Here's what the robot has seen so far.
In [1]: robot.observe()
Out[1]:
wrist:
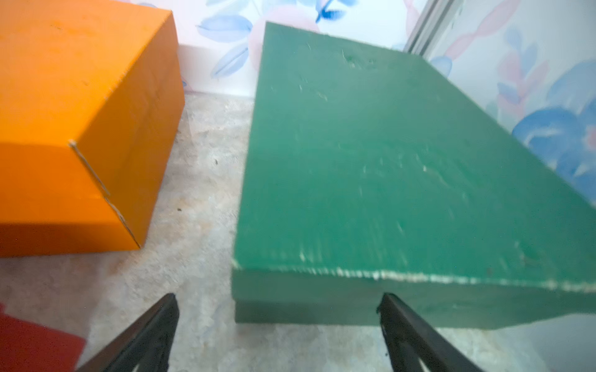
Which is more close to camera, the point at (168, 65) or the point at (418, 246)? The closer one is the point at (418, 246).
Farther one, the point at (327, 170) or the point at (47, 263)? The point at (47, 263) is further.
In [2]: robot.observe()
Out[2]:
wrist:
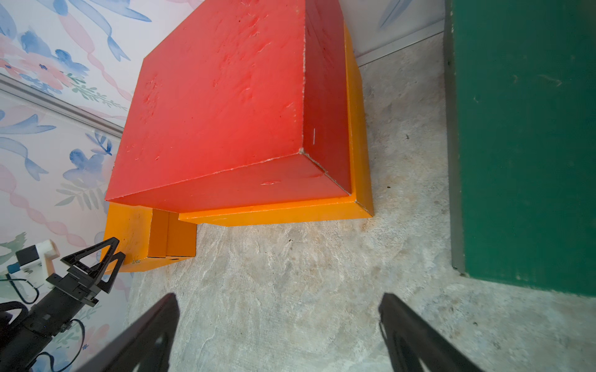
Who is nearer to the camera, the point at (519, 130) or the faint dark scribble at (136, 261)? The point at (519, 130) sits closer.
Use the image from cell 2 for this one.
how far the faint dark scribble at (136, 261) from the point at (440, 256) They're about 558 millimetres apart.
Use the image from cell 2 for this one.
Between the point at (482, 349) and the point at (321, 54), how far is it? I'd say 335 millimetres.
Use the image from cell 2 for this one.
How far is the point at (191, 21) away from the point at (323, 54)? ~221 millimetres
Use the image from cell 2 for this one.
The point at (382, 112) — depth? Maybe 355 millimetres.
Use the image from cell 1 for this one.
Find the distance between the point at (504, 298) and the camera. Somewhere near 117 millimetres.
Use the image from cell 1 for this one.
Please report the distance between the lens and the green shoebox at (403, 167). Somewhere near 142 millimetres.
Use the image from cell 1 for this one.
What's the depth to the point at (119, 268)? Around 179 millimetres.
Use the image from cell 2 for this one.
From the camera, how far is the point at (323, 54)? Estimated at 194 millimetres.
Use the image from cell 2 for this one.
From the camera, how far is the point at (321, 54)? It's roughly 186 millimetres from the lens.
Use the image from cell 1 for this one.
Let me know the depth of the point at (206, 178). That's 256 millimetres.
